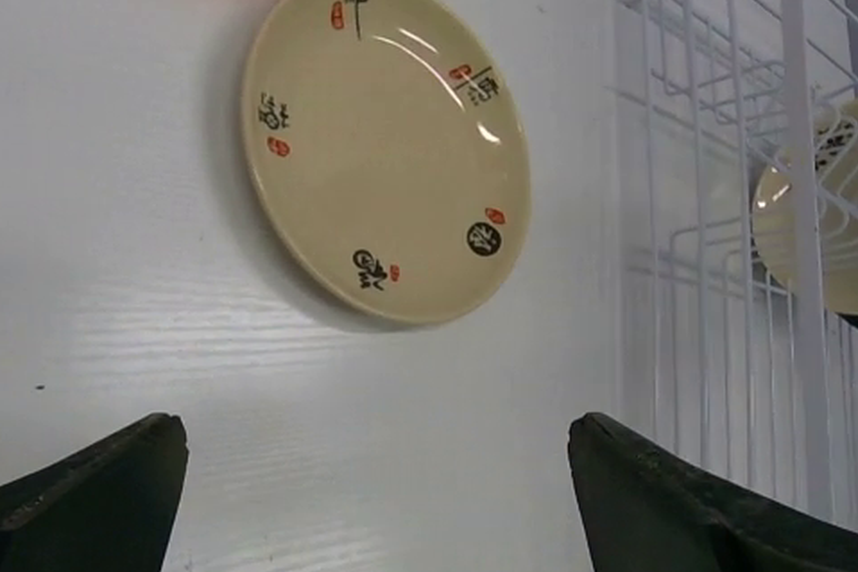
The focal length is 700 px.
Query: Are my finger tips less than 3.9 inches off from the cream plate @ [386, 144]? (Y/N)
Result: N
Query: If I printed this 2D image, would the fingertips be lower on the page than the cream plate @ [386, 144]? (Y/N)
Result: Y
